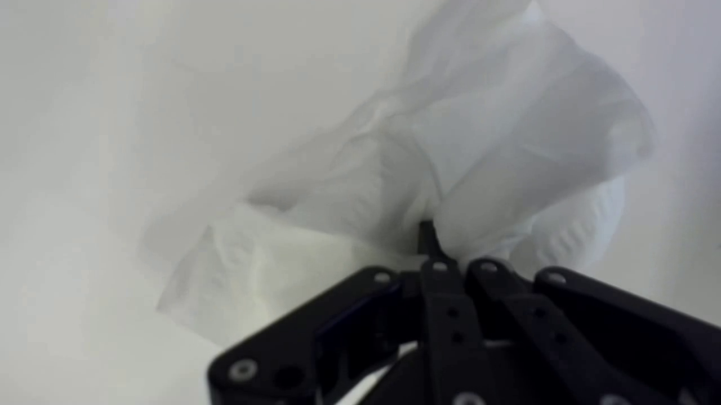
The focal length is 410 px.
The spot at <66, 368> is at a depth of 173 mm.
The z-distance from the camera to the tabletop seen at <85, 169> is 156 mm.
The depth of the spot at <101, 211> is 161 mm.
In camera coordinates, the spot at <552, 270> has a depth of 124 mm.
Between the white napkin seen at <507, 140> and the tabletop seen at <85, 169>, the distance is 158 mm.
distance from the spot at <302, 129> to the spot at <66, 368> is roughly 141 mm
